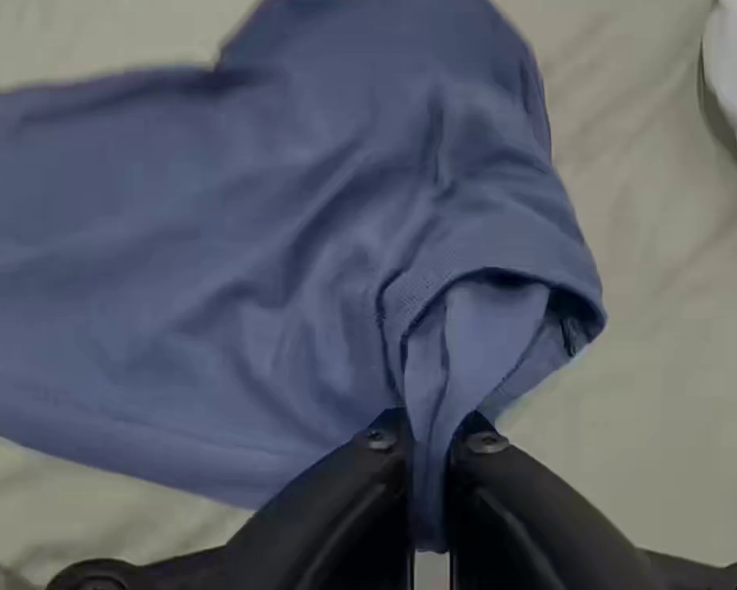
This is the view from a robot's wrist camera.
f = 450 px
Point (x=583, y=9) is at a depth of 269 mm.
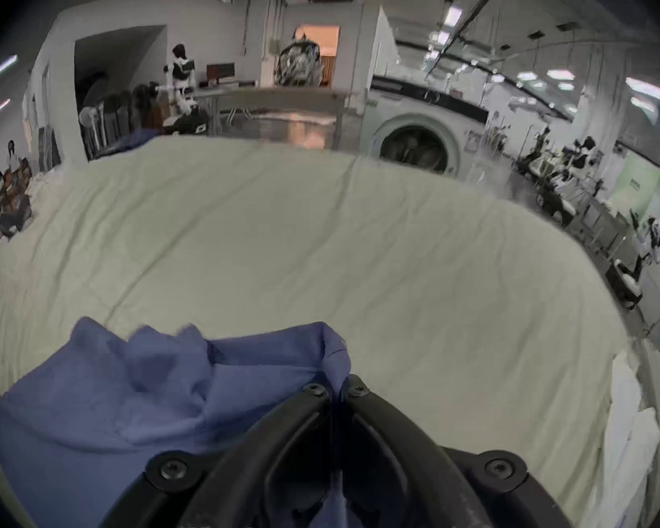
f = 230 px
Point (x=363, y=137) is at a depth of 1043 mm.
